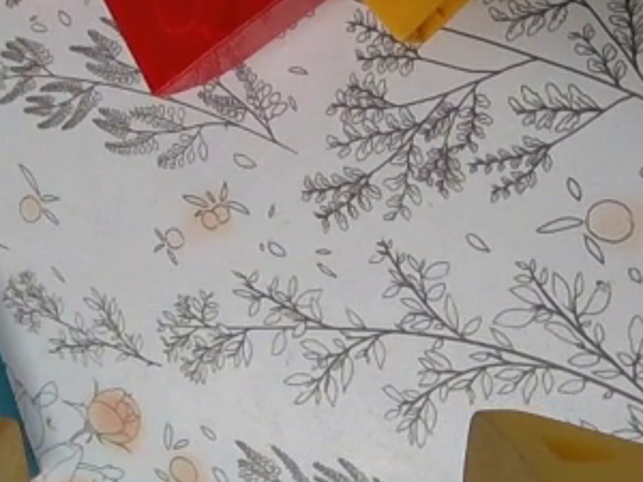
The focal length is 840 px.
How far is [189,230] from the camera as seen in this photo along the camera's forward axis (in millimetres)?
222

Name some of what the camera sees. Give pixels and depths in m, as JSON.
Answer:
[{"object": "flowery tablecloth", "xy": [573, 178], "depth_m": 0.181}]

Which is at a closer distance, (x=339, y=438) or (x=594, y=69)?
(x=594, y=69)

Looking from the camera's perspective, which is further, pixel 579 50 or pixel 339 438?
pixel 339 438

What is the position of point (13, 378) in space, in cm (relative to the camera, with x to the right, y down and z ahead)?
(-9.5, 4.2, 25.8)

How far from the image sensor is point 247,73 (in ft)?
0.682

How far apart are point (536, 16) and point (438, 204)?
0.046 m

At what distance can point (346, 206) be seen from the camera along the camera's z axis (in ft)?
0.665

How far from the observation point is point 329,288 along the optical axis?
20.8 cm

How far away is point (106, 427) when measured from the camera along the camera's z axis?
9.64 inches

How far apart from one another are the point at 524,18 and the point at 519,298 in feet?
0.199

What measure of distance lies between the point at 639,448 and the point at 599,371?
0.103 meters

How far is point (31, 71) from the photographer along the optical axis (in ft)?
0.776

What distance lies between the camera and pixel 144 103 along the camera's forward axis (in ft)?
0.728

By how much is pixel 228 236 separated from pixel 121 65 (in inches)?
2.22

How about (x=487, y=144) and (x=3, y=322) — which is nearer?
(x=487, y=144)

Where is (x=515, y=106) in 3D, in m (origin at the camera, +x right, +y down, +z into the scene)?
(0.041, -0.029, 0.183)

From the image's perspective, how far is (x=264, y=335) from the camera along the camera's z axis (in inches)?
8.58
